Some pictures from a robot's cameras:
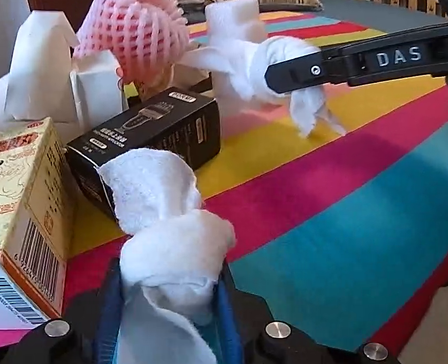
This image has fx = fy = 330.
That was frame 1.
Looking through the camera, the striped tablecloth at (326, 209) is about 155 millimetres away.
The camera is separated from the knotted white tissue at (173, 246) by 100 millimetres.
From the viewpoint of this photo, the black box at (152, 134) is 153 millimetres away.
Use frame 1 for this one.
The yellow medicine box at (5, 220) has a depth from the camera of 91 millimetres.
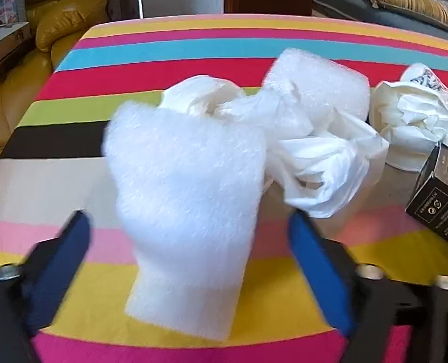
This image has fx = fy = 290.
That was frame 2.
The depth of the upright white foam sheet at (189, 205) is 94 millimetres.
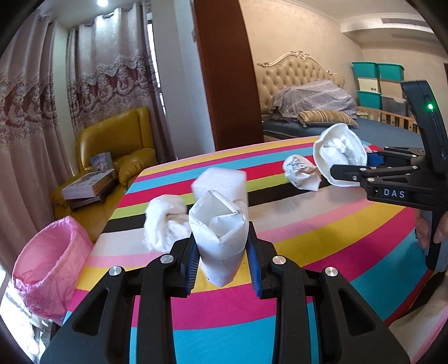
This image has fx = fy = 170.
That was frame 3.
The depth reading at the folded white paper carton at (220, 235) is 92 millimetres.
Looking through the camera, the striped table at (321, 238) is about 181 millimetres away.
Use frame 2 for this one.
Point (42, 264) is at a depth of 70 millimetres.
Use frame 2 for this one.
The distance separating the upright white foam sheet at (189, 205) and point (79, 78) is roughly 261 millimetres.
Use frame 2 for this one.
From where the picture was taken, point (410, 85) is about 174 millimetres away.
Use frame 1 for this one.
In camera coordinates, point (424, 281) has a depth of 116 millimetres.
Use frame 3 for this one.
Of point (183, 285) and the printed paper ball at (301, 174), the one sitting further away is the printed paper ball at (301, 174).
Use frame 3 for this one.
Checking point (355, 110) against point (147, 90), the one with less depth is point (147, 90).
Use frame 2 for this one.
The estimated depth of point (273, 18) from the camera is 402 millimetres.
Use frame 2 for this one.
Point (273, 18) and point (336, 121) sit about 368 millimetres from each other.
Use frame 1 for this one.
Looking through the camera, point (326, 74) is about 165 millimetres away.
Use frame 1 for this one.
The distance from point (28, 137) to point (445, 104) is 326 millimetres.
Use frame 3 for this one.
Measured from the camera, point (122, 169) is 923 millimetres away.
